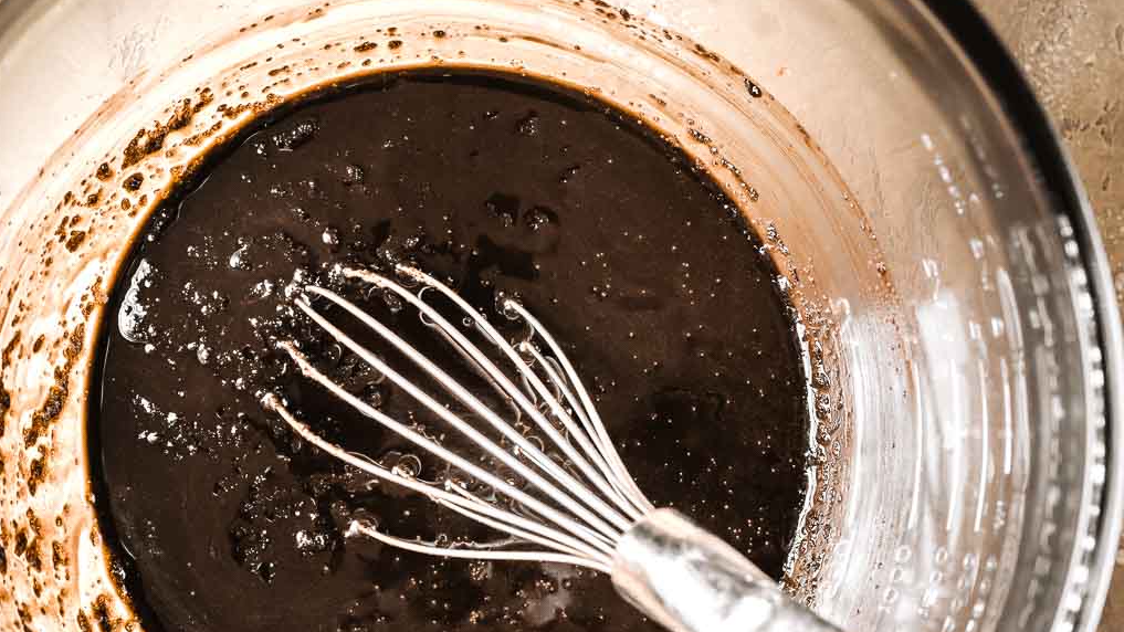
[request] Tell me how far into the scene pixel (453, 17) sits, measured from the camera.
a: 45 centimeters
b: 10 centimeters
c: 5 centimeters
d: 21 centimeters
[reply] a: 45 centimeters
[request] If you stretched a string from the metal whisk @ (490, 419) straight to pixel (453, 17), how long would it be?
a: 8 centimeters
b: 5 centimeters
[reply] a: 8 centimeters
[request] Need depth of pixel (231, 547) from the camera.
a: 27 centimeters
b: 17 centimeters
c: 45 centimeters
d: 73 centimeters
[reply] c: 45 centimeters
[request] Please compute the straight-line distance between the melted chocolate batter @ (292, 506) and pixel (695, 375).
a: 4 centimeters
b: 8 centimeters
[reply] b: 8 centimeters
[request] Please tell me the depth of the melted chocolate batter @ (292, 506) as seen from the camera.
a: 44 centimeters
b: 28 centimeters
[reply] a: 44 centimeters
